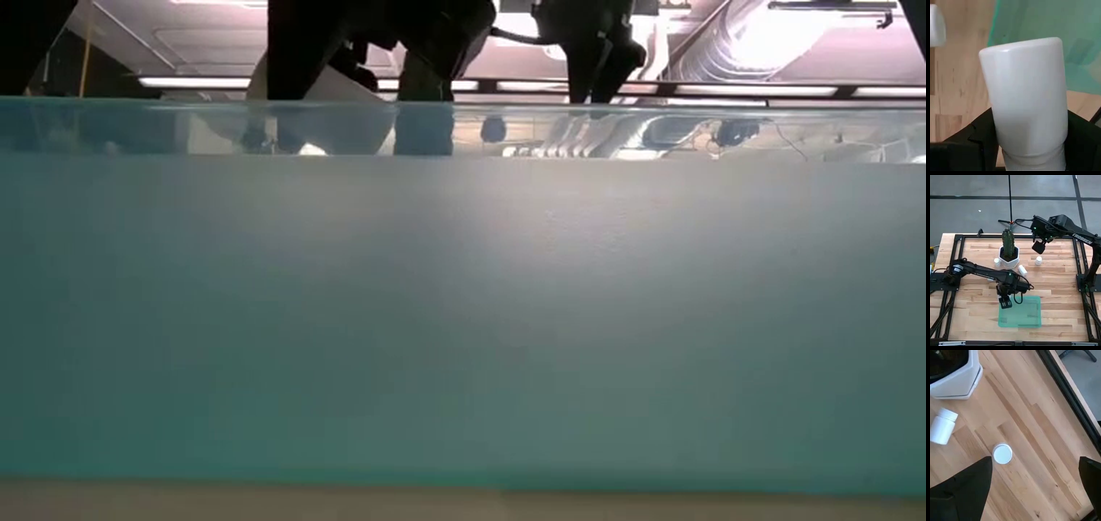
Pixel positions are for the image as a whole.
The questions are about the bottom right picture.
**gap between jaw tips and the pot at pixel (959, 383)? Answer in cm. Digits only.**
21.6

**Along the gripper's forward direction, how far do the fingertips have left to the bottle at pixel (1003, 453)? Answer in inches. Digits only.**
6.7

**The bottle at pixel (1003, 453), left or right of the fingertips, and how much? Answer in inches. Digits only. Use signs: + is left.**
2.0

